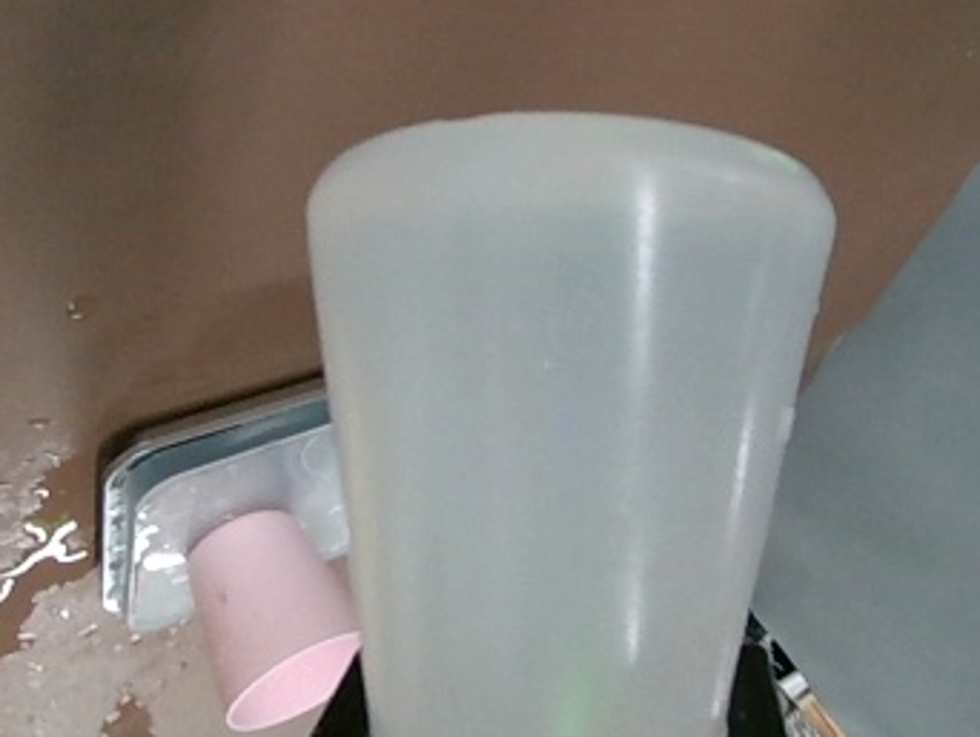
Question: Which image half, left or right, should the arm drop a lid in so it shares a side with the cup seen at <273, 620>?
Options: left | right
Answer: left

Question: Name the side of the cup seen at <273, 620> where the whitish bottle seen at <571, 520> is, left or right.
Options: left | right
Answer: right

